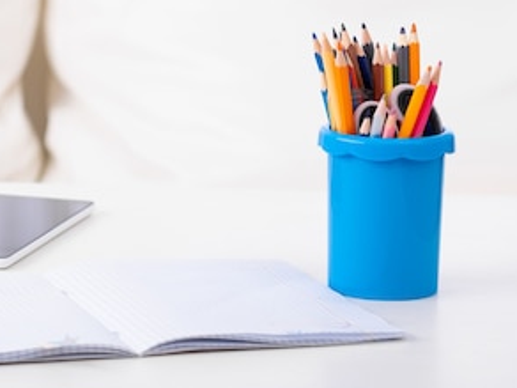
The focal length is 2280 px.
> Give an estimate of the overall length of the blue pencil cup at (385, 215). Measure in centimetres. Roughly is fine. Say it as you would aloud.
ten centimetres
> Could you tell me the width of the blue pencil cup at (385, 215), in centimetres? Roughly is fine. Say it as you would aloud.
seven centimetres
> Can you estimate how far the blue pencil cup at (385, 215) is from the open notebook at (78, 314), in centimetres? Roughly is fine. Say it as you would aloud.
twenty centimetres
